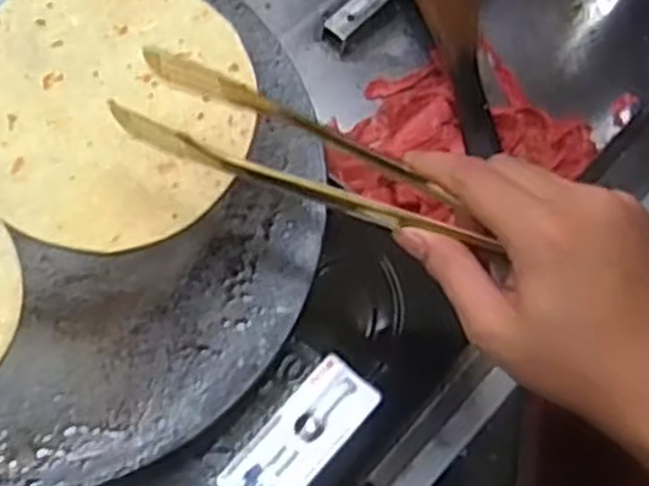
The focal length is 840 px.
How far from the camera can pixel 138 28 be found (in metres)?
0.493

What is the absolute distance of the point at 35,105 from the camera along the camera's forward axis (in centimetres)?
47.3

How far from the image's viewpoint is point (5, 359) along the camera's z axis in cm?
41.4

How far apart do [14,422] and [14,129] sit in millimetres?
170

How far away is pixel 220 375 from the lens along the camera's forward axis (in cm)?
42.0

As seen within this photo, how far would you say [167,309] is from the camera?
0.438 meters

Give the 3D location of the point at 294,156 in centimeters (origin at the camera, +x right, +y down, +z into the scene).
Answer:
(-1.8, -4.8, 47.8)

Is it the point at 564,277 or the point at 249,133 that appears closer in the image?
the point at 564,277

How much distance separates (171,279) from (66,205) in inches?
2.91

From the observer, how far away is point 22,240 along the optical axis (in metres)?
0.446

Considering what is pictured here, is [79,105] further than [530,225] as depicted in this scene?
Yes

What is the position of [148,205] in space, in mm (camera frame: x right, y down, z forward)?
(-99, -21, 462)

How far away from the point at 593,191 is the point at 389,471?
0.263 metres

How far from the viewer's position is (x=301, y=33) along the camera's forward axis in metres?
0.625

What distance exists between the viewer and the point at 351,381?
1.553ft

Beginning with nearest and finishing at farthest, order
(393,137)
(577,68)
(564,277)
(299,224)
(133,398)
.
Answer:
(564,277) → (133,398) → (299,224) → (393,137) → (577,68)

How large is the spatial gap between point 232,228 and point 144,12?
144 mm

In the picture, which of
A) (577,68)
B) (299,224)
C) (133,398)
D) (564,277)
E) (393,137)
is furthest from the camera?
(577,68)

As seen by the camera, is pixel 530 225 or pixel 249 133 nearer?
pixel 530 225

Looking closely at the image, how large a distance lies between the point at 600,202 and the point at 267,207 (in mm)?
181

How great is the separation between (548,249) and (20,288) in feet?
0.879

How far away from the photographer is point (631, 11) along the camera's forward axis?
68.1 centimetres

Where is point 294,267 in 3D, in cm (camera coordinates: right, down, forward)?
(-1.7, 1.3, 45.0)
